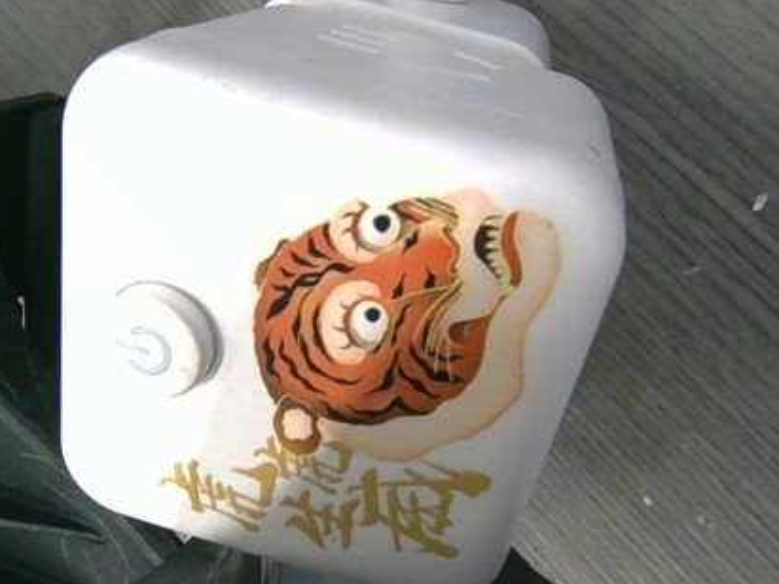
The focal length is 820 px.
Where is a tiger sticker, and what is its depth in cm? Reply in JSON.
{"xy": [408, 289], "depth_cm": 8.1}
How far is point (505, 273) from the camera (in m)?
0.08
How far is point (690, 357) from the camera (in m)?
0.17
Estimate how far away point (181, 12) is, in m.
0.21
